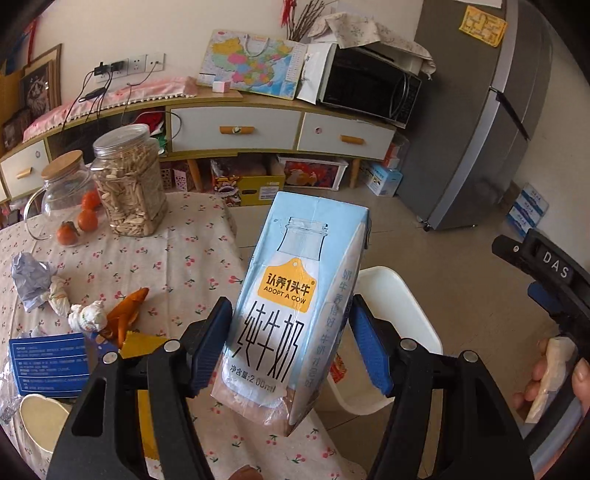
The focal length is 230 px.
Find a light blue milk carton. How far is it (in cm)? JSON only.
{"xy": [290, 317], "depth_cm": 9.1}
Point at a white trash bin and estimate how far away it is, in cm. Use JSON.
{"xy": [390, 300], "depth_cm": 41.9}
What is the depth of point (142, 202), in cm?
26.0
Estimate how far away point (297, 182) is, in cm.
103.1
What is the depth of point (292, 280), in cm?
9.6
